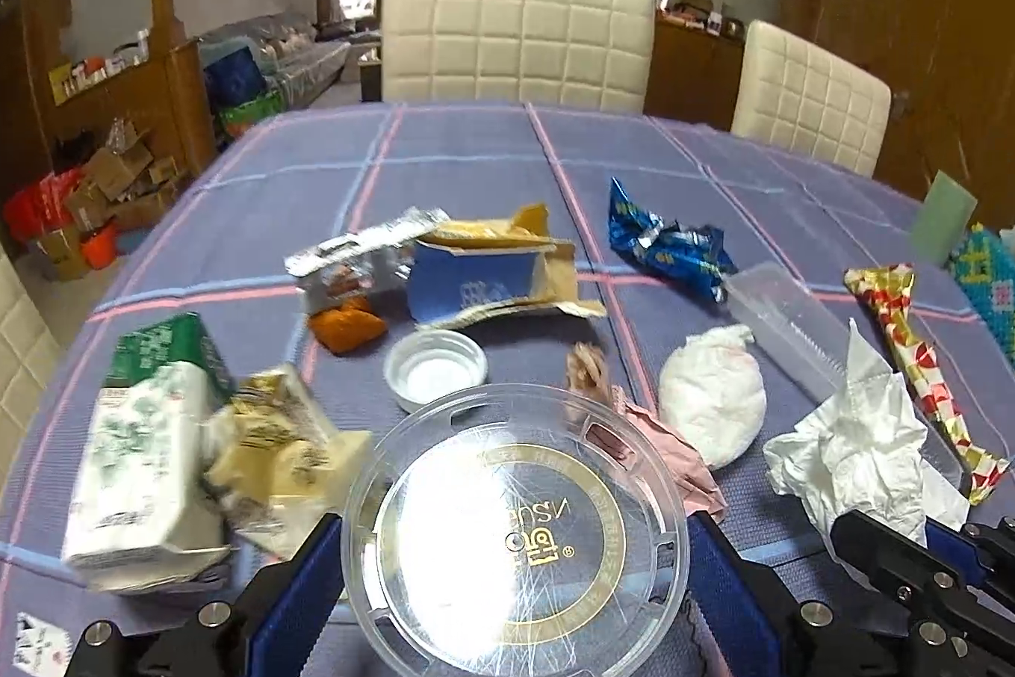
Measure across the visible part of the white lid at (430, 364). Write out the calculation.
Actual size ≈ 3.8 cm
Edge pixels: (386, 382), (478, 346)
Size in the image = √((478 - 386)² + (382 - 346)²) = 99 px
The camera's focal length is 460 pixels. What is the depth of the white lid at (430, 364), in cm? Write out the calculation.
Distance from the camera = focal length × actual size / size in the image = 460 × 3.8 / 99 = 17.7 cm
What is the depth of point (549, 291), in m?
0.198
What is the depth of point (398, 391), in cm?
17.0
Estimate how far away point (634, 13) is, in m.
0.479
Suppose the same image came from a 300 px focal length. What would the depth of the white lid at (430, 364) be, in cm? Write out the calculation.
Distance from the camera = focal length × actual size / size in the image = 300 × 3.8 / 99 = 11.5 cm
